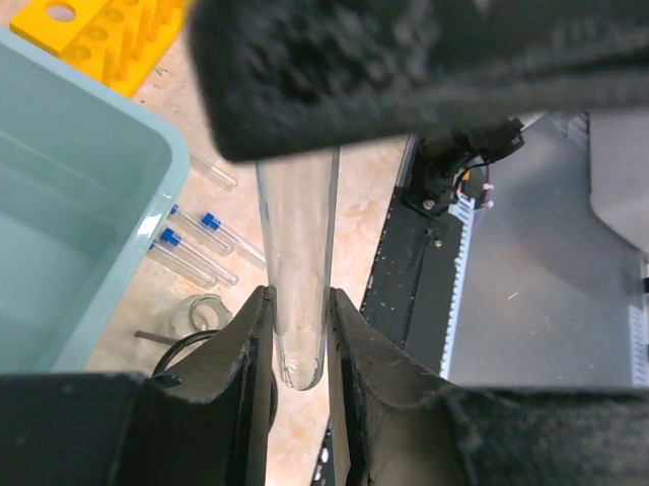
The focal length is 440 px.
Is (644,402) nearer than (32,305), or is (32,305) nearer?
(644,402)

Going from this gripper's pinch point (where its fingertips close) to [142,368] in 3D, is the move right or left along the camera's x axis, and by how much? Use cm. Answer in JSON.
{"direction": "left", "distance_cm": 14.5}

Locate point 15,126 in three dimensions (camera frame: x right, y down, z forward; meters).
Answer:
(-0.231, -0.088, 0.312)

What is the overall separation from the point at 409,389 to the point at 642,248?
0.92 metres

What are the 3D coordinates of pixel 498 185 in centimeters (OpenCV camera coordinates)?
(26.3, -8.7, 67.9)

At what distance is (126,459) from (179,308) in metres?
0.37

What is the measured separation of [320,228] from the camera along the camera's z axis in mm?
105

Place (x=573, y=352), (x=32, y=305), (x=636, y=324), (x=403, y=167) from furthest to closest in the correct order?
(x=636, y=324) > (x=573, y=352) > (x=403, y=167) > (x=32, y=305)

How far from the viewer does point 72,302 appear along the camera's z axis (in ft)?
1.14

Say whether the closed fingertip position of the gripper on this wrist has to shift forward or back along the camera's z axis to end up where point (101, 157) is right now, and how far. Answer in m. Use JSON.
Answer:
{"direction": "forward", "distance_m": 0.168}

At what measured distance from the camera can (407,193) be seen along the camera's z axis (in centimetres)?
57.3

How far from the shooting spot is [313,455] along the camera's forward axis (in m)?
0.41

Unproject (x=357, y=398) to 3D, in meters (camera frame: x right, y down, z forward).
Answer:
(0.006, 0.031, 0.087)

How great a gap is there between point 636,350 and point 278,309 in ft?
2.57

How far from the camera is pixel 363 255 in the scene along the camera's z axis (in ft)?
1.69

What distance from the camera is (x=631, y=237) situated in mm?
791

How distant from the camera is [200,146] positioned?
0.46 m

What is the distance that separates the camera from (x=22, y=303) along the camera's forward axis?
0.33 meters

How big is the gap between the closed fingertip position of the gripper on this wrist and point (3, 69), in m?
0.26

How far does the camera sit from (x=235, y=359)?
0.281 feet

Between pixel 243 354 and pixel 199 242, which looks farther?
pixel 199 242

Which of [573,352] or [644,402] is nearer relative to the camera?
[644,402]

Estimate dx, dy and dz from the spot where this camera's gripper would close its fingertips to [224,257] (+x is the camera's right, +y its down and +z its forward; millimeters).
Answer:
(-91, -5, 280)

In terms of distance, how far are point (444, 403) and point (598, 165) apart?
3.020 ft

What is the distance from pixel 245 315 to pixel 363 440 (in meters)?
0.05

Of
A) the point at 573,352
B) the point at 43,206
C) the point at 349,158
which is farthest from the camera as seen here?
the point at 573,352

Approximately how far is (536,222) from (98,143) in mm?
629
